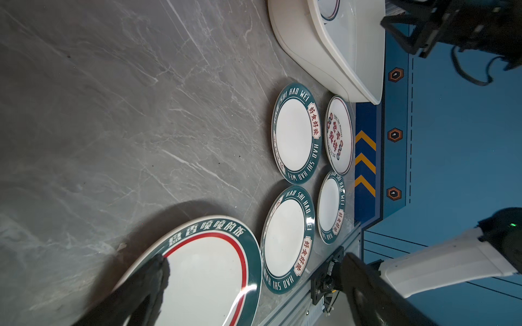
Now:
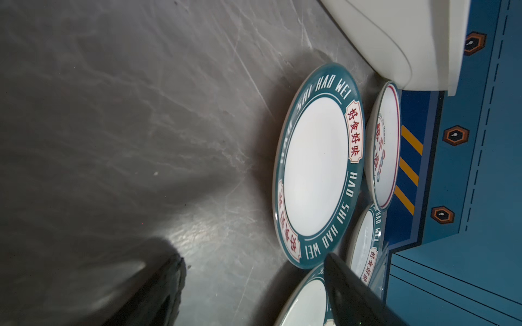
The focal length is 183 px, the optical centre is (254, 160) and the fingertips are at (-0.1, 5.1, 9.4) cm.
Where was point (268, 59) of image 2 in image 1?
[267, 80]
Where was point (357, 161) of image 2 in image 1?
[317, 138]
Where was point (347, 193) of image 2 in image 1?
[312, 155]
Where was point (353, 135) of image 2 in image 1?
[313, 122]
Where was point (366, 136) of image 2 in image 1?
[323, 126]
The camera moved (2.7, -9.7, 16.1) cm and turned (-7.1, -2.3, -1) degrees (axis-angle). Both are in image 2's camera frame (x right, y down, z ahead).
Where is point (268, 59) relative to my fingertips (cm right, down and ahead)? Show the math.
Match in image 1: (267, 80)
Lens distortion: small
With the camera's turn undone = (267, 80) rotated by (7.1, 2.3, 1) degrees = (277, 51)
Parallax in x = 277 − 268 = 9 px, too small to triangulate
Estimated depth ≈ 12.9 cm
Right of the camera ≈ 1.0 cm
Down from the camera ≈ -6.6 cm
Offset = (right, down, depth) − fingertips = (1.0, -6.6, 12.9) − (-0.1, 5.1, 9.4) = (1.1, -11.7, 3.5) cm
Between the fingers? no
